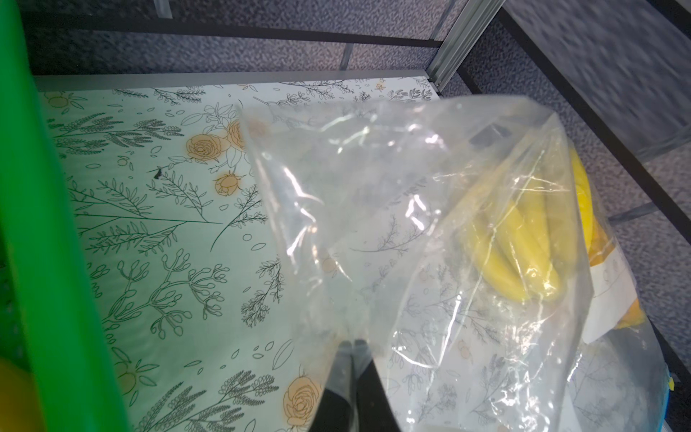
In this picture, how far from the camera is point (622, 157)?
0.287 meters

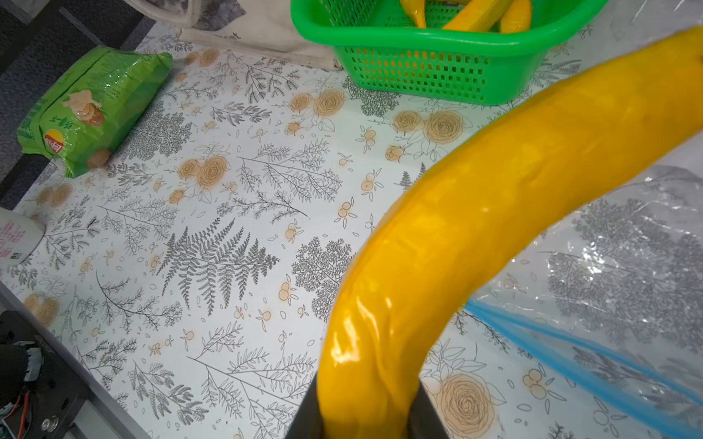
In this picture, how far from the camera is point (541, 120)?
0.066 meters

